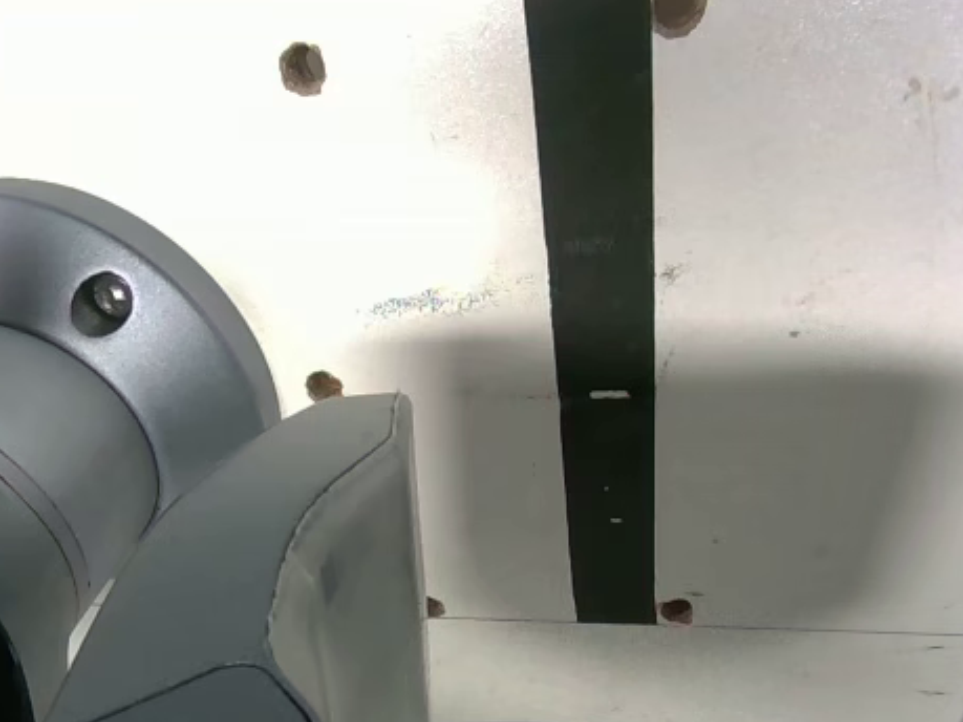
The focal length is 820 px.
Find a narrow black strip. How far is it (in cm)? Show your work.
Position in the image: (596, 288)
Endpoints: (550, 299), (652, 297)
Apparent size = √((652 - 550)² + (299 - 297)²) = 102 px
True size ≈ 2.0 cm
Distance from the camera = focal length · true size / apparent size = 820 · 2.0 / 102 = 16.1 cm
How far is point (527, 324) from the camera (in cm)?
16.8
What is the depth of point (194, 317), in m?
0.171
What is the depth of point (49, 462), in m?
0.152
